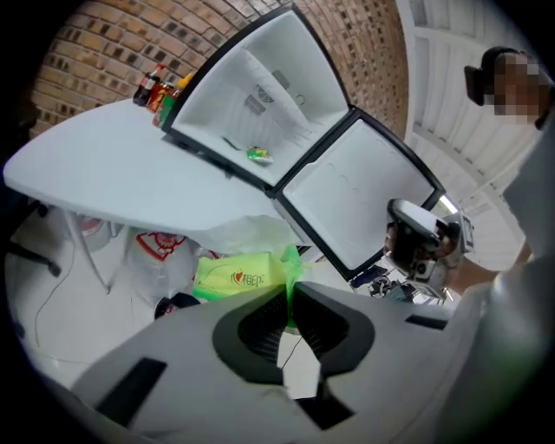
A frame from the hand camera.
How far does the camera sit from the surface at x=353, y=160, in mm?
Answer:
374 millimetres
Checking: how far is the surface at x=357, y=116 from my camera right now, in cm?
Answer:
34.6 centimetres
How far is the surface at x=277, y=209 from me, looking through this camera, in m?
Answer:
0.465 metres
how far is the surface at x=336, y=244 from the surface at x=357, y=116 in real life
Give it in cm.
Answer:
43.8 centimetres
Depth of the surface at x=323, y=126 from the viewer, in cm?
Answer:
41.2 centimetres
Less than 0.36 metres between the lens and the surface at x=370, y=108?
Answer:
nope
